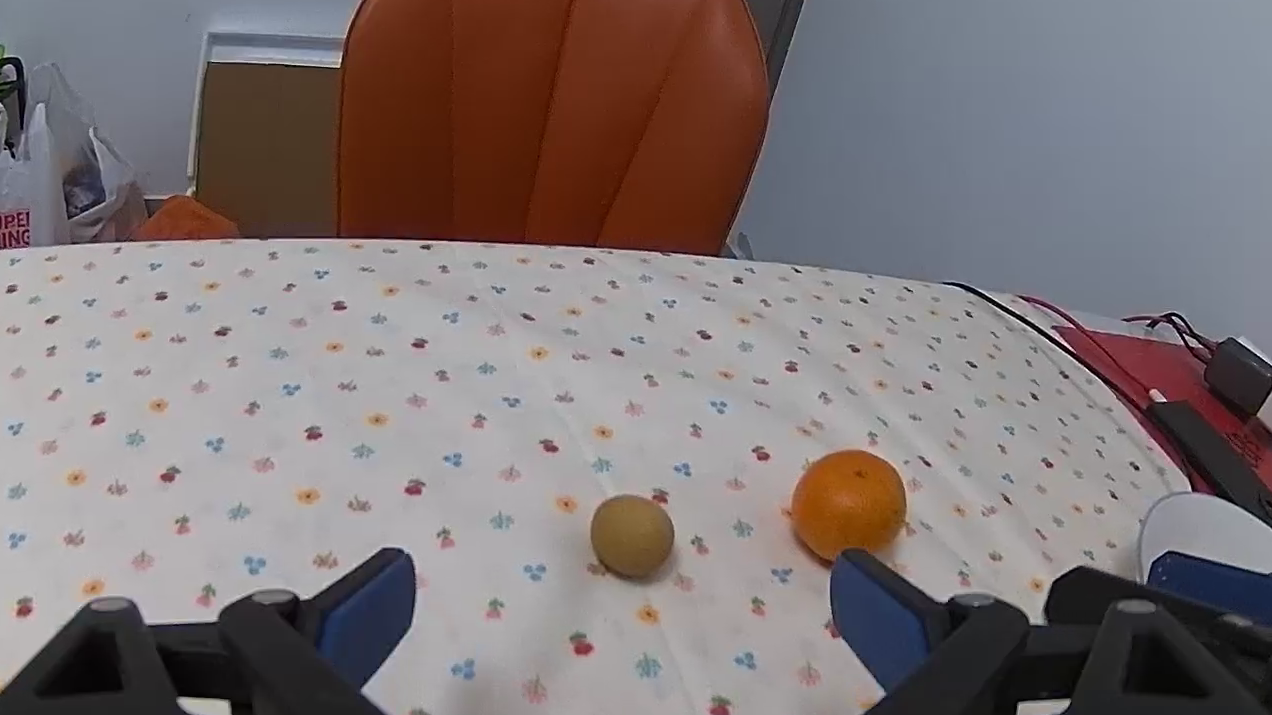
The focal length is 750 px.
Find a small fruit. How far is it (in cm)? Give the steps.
Position in the image: (632, 535)
Edges: (633, 495), (633, 581)
Size in pixels = 581 - 495 = 86 px
Real size ~ 2.9 cm
Distance from the camera = focal length * real size / size in pixels = 750 * 2.9 / 86 = 25.3 cm
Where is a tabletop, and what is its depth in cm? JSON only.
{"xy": [237, 415], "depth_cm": 25.7}
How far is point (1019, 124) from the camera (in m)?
1.085
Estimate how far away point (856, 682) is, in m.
0.227
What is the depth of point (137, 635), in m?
0.078
